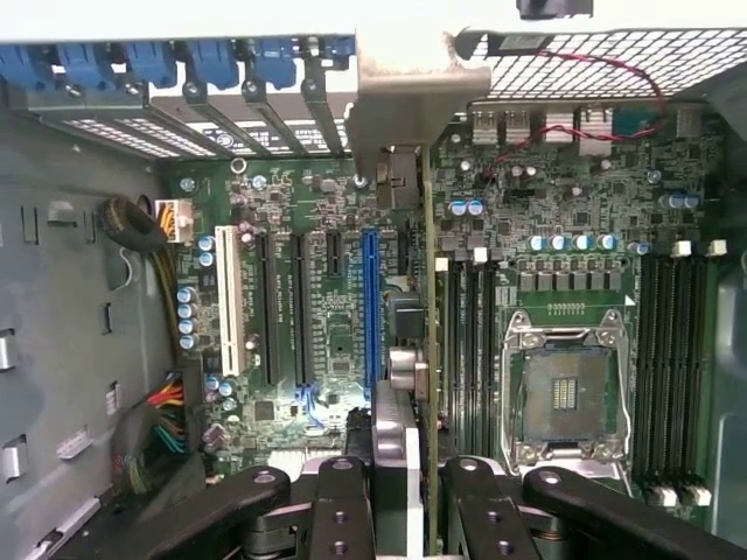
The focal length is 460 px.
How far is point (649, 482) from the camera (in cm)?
27.3
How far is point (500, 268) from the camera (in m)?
0.269
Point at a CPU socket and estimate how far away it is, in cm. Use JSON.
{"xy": [564, 373], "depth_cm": 27.3}
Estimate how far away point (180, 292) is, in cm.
26.3
